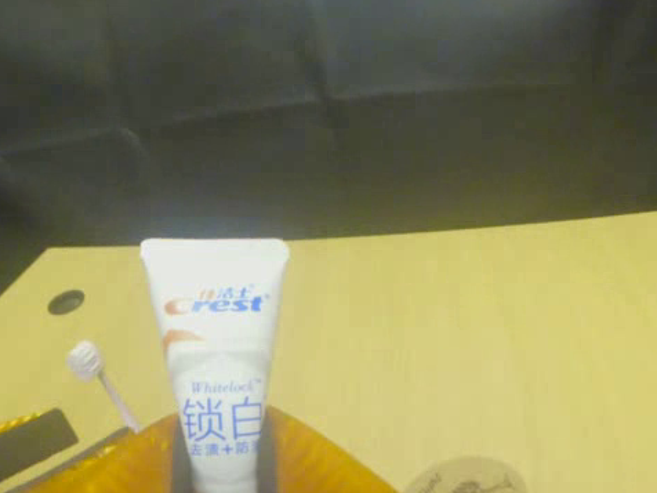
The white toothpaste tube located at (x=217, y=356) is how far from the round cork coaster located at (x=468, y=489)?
about 248 mm
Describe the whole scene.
A white Crest tube stands upright between orange gripper fingers in front of a light wood-coloured tabletop. A white brush-like object is to its left, and part of a round tan item shows at the bottom edge. The background beyond the table is dark.
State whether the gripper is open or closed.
The gripper is partly open, with its fingers parted around an object.
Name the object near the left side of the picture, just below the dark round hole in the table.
It is a white object with a ribbed head and a thin handle, which looks like a toothbrush.
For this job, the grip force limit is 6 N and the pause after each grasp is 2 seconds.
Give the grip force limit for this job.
The grip force limit is 6 N.
